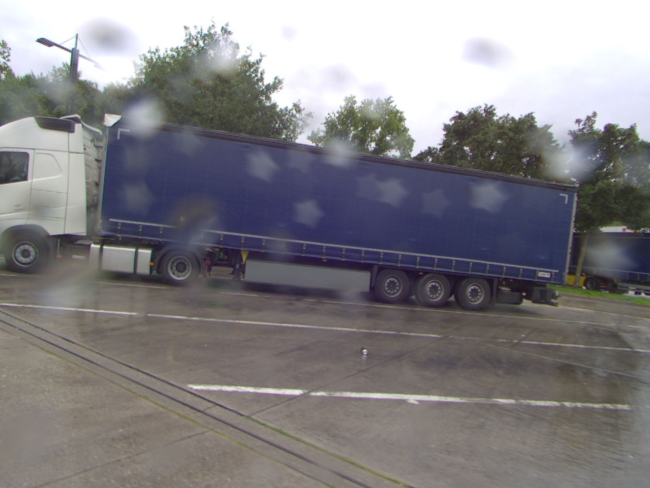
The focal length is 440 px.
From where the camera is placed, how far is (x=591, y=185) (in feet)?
87.5

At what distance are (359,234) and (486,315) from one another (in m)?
4.18

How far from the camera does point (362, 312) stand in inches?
414

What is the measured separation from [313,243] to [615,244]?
2582 cm

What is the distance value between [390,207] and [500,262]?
12.4 feet

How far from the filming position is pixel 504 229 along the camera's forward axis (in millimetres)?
13319

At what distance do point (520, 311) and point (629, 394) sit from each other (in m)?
8.42

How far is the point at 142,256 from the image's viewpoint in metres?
11.3

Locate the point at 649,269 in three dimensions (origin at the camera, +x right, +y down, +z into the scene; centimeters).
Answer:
(1925, 149, 2694)

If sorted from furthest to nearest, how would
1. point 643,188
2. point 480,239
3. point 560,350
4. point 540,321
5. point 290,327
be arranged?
point 643,188
point 480,239
point 540,321
point 560,350
point 290,327

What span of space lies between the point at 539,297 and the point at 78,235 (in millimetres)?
13362

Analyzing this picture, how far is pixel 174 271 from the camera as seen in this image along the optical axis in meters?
11.5

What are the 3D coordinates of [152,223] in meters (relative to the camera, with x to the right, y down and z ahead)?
(-4.41, -0.50, 11.20)

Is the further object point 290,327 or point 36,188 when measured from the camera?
point 36,188

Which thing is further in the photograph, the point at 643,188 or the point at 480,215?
the point at 643,188

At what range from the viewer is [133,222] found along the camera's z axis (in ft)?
36.4

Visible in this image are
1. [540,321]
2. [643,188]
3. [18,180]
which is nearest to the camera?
[18,180]

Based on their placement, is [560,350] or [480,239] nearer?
[560,350]

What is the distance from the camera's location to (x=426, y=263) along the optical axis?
42.0 feet

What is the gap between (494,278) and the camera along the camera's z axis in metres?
13.5

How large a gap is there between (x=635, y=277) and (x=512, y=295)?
64.1ft

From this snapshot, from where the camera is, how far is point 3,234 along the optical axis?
10.6 meters

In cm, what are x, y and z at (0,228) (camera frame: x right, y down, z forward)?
(-793, -35, 1058)
